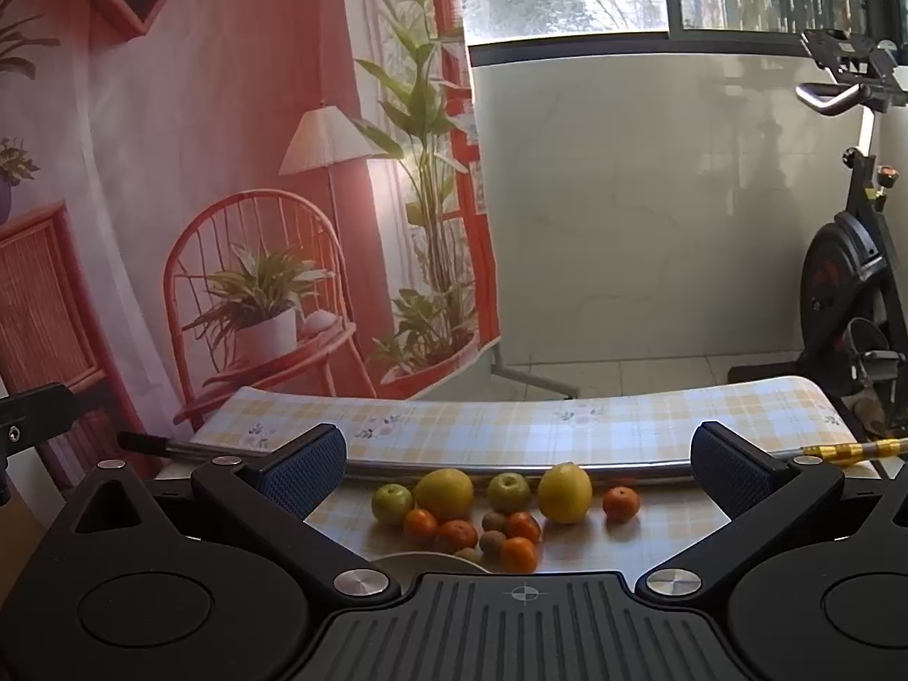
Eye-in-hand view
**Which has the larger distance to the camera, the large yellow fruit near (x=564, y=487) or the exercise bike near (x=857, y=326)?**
exercise bike

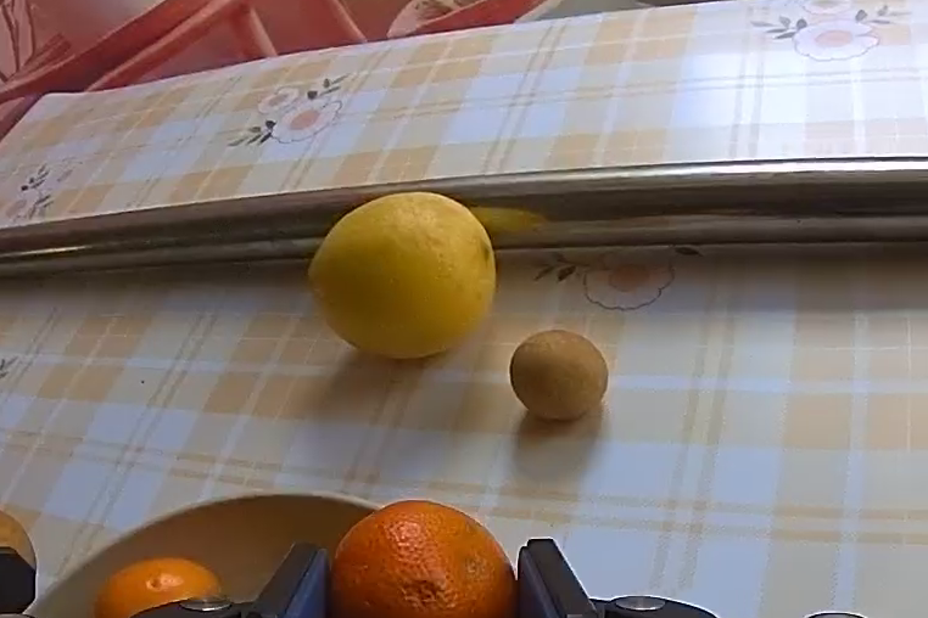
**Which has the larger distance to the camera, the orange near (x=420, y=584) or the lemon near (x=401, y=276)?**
lemon

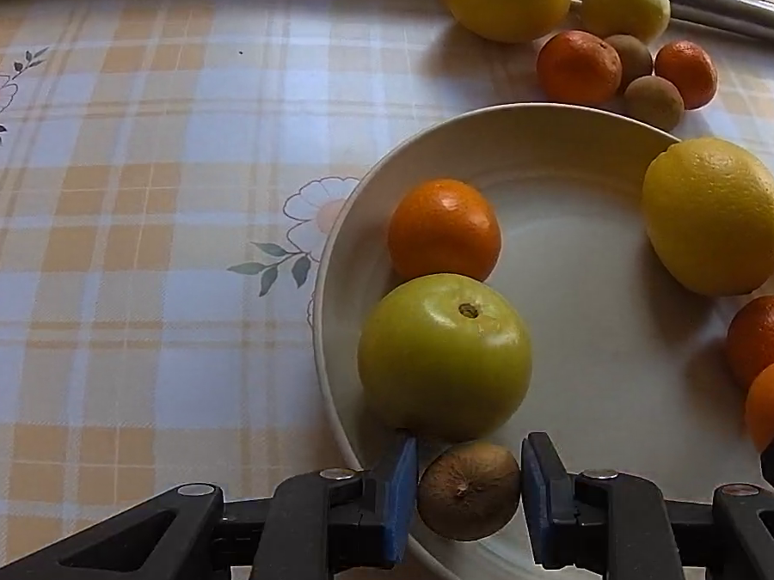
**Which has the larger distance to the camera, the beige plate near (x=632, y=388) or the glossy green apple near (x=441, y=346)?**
beige plate

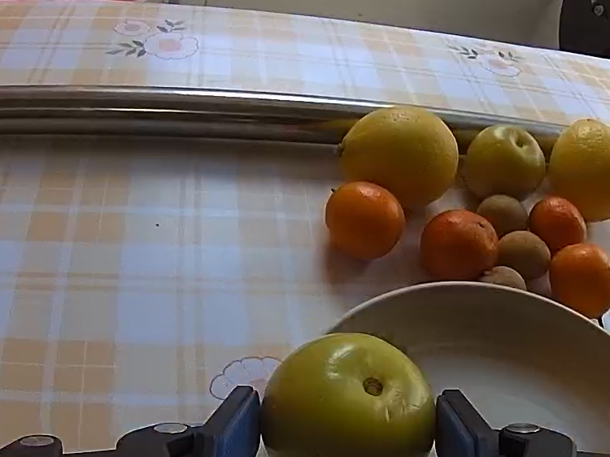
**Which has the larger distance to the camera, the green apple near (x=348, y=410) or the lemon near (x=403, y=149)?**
lemon

